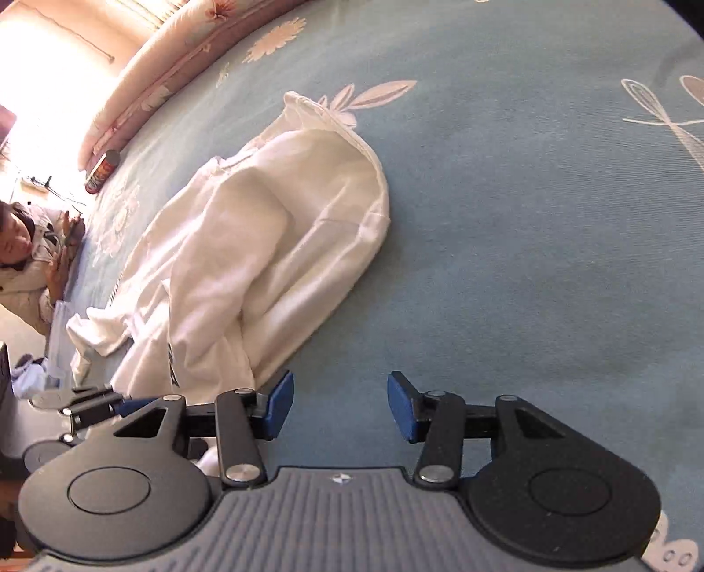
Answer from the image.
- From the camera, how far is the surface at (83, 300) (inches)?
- ~23.1 in
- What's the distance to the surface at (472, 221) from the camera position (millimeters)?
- ~181 mm
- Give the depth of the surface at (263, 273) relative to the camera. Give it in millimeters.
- ~224 mm
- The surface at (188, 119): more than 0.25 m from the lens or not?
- yep
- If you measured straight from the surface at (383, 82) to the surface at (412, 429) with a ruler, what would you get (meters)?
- ~0.303 m
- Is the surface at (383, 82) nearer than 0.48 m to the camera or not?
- yep
